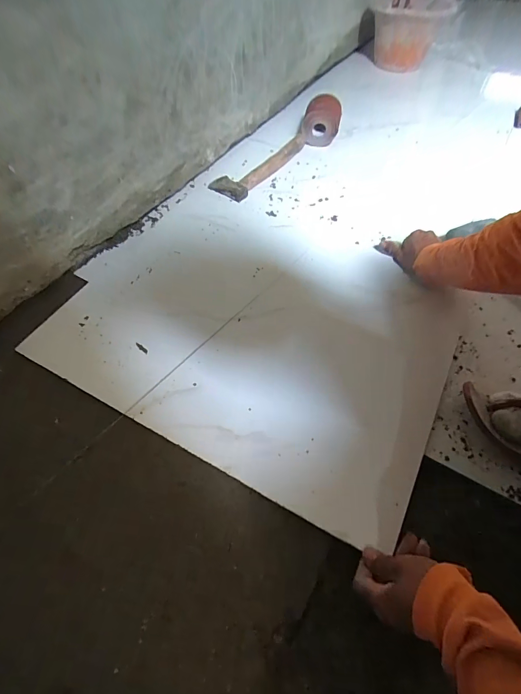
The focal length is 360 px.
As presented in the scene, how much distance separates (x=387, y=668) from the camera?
0.366 m

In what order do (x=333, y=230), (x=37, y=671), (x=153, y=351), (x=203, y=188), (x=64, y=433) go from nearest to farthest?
(x=37, y=671) < (x=64, y=433) < (x=153, y=351) < (x=333, y=230) < (x=203, y=188)

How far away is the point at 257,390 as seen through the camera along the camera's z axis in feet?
1.684

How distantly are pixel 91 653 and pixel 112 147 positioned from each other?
727mm

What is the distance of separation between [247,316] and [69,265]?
353 mm

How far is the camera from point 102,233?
2.248 feet

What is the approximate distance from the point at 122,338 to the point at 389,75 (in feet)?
4.653

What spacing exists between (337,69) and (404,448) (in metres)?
1.450

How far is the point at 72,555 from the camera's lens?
401 mm

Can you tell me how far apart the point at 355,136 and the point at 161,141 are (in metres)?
0.534

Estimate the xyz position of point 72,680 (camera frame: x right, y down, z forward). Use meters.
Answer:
(-0.183, 0.325, 0.347)

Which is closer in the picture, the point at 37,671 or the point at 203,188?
the point at 37,671

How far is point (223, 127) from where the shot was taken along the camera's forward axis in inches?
34.43

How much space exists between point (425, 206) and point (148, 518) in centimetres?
149.4

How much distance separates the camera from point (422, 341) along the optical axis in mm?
574

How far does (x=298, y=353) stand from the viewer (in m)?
0.554

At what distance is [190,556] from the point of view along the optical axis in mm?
403

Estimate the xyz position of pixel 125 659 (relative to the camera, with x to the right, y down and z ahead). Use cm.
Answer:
(-13.4, 31.1, 35.5)

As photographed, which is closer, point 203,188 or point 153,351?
point 153,351

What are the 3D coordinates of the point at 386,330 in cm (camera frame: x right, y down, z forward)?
(20.6, -2.8, 58.6)

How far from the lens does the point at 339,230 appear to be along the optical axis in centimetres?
74.3

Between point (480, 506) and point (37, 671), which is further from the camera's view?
point (480, 506)

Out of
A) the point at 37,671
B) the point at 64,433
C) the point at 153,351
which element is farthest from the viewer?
the point at 153,351
